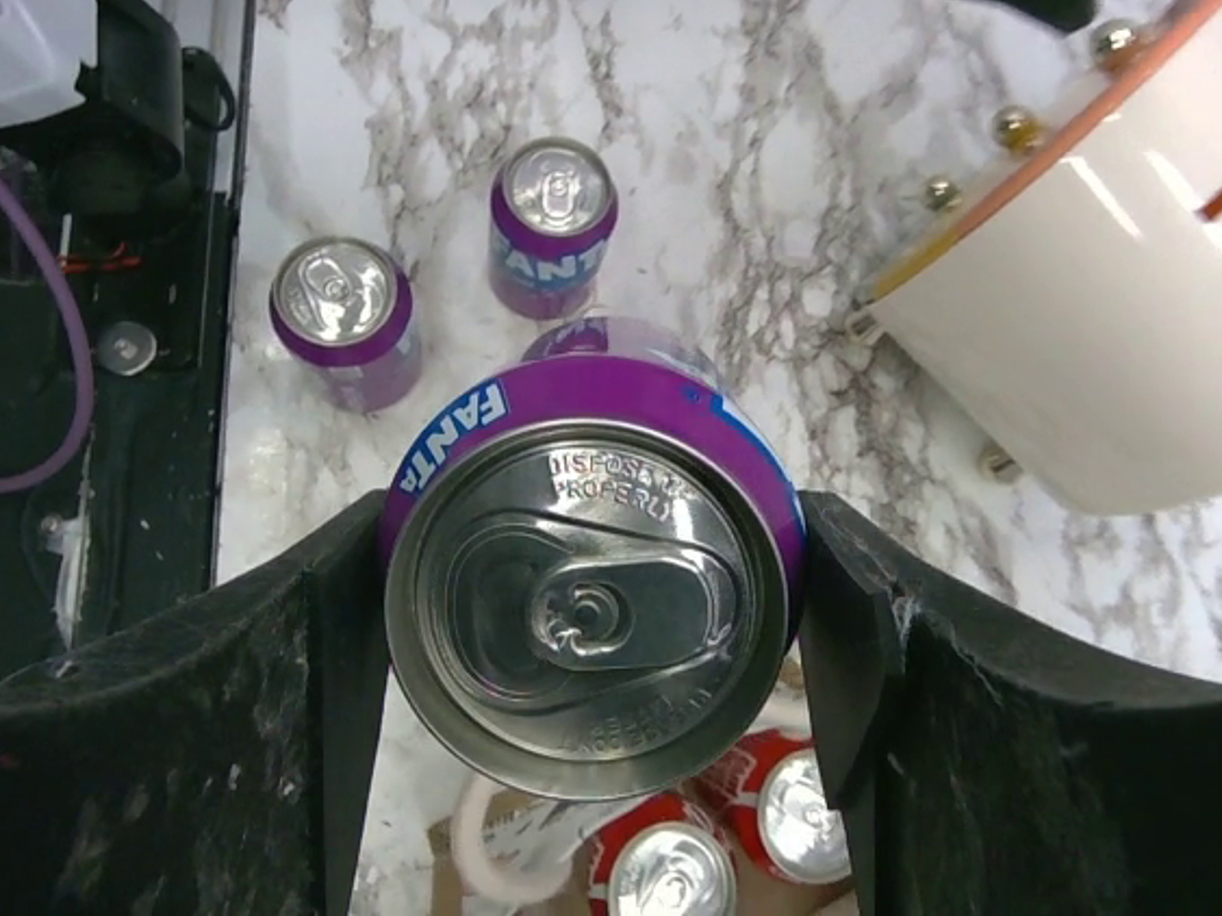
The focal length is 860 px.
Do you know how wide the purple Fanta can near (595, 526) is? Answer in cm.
6.0 centimetres
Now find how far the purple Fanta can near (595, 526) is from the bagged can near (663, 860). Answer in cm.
29.8 centimetres
